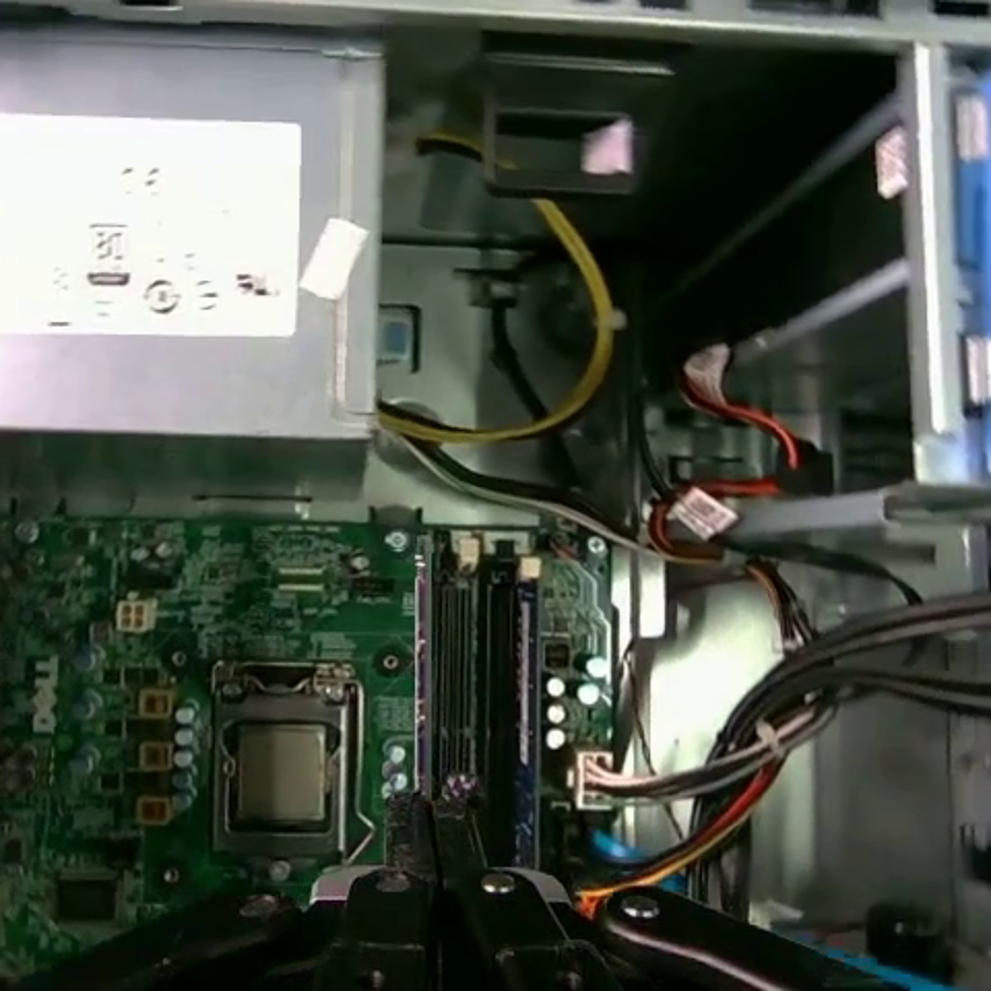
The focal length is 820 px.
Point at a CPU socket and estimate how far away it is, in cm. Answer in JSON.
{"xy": [283, 717], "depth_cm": 28.4}
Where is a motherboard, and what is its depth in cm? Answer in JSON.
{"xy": [201, 700], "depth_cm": 28.9}
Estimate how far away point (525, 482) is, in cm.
30.8
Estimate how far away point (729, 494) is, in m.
0.252
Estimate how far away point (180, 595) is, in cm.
29.2
